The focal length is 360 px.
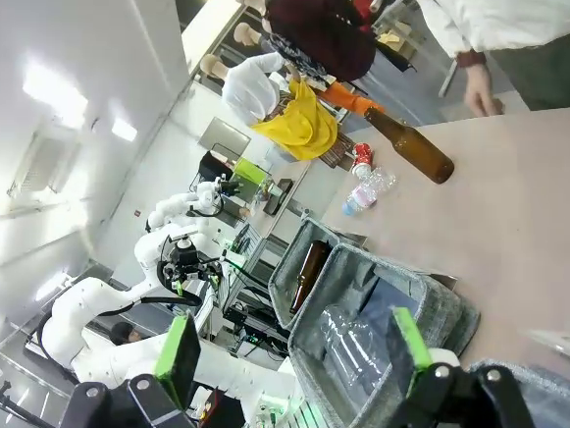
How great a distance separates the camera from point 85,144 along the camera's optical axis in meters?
3.169

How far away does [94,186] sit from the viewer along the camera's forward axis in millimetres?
3957

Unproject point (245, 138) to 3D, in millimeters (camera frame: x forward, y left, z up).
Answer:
(5473, 611, 1174)

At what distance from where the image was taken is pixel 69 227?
3783 millimetres

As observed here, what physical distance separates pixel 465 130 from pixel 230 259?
197.5 centimetres

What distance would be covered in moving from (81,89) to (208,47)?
2.665 m

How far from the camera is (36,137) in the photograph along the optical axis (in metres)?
2.232

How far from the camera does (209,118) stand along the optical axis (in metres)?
5.389

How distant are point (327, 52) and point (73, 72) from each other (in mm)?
1912

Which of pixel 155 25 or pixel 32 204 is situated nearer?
pixel 32 204

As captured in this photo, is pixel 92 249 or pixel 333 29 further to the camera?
pixel 92 249

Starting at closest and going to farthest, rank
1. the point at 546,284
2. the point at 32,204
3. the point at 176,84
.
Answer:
the point at 546,284, the point at 32,204, the point at 176,84

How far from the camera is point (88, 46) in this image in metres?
2.257

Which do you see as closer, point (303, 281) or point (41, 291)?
point (303, 281)

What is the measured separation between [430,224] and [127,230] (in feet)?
17.561

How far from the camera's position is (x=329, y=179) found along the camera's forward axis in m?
2.357

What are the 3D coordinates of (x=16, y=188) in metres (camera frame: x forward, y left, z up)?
(2.206, 2.074, 0.213)

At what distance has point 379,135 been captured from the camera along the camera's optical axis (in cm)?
102.8

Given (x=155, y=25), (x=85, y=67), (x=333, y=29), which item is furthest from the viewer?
(x=155, y=25)

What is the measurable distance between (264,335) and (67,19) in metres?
2.642

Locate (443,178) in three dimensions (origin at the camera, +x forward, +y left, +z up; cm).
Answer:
(60.8, -29.0, 6.7)

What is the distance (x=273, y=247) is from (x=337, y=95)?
1.206 meters

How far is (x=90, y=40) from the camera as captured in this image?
2.227m
